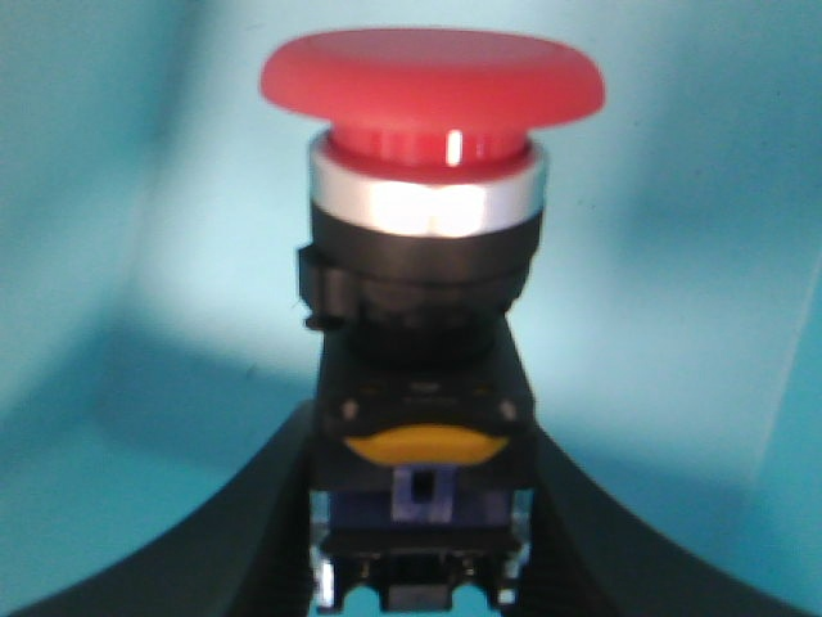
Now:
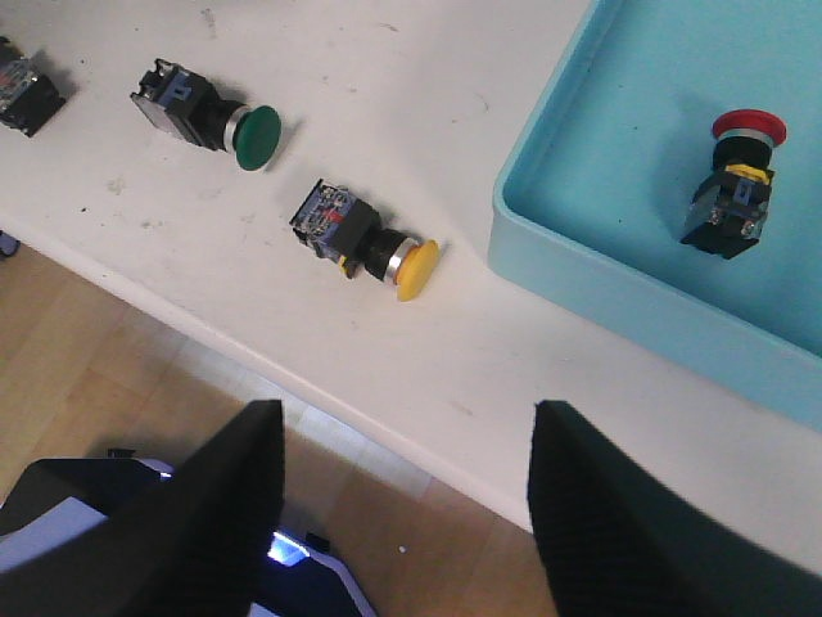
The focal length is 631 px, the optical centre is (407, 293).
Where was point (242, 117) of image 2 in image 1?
out of view
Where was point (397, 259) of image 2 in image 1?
out of view
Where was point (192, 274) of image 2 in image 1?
out of view
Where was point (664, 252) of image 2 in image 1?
hidden
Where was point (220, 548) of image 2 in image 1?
on the gripper
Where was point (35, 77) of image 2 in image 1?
out of view
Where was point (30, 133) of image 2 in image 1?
out of view
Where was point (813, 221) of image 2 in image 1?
[622, 222]
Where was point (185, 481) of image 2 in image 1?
on the gripper
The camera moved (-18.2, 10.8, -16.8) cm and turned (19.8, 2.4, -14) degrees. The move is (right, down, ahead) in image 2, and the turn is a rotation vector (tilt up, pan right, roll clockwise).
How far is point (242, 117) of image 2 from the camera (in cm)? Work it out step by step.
Match in image 1: out of view, so can't triangulate
Estimated depth ≈ 34.8 cm
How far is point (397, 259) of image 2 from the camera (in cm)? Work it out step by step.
Match in image 1: out of view, so can't triangulate
Estimated depth ≈ 33.7 cm
